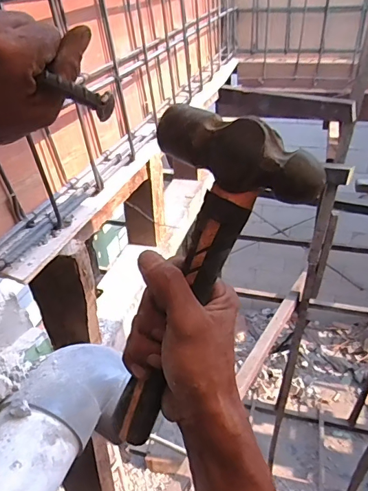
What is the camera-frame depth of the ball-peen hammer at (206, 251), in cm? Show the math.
Edges: (191, 105), (142, 445)
Physical span parallel to the image plane: about 24.7 cm
Span in the image = sqrt((191 - 142)^2 + (445 - 105)^2) = 344 px
Focal length: about 410 px
Depth = focal length * physical span / span in the image = 410 * 24.7 / 344 = 29.4 cm
